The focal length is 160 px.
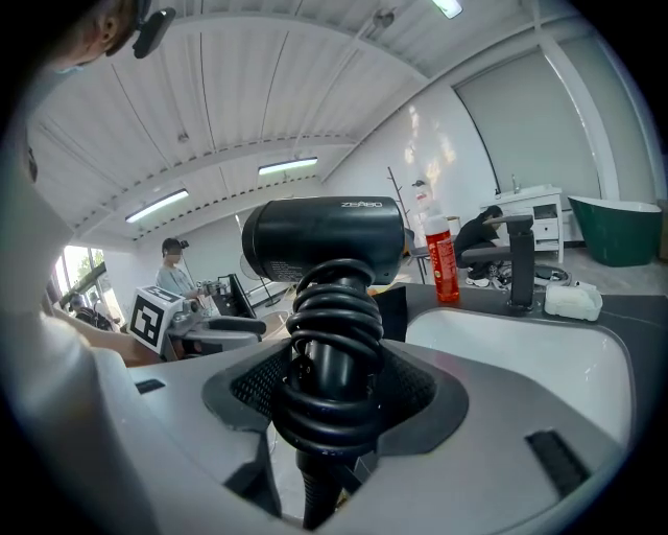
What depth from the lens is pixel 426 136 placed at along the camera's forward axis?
6.264 feet

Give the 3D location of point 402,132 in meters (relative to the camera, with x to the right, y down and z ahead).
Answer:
(1.215, -2.326, 2.174)

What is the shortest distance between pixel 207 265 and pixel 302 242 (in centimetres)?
465.1

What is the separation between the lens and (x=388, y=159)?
104.35 inches

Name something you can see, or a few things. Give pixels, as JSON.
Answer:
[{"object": "cord-wrapped handle", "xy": [330, 354]}]

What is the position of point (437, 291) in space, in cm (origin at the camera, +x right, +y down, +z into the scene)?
(27.4, 7.2, 36.8)

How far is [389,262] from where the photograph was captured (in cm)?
10.6

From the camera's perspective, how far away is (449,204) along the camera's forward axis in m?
2.13

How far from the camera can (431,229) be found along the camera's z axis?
31.6 centimetres

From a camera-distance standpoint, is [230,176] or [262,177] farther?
[262,177]

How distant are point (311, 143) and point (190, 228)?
358.0 centimetres

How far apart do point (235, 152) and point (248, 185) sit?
1.59 meters

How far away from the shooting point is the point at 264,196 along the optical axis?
403.0cm

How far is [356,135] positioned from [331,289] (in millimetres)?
3904

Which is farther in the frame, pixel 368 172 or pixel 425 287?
pixel 368 172

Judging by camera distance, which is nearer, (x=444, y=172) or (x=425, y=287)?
(x=425, y=287)

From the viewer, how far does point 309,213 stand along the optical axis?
106 mm

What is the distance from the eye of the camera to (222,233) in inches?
142.45
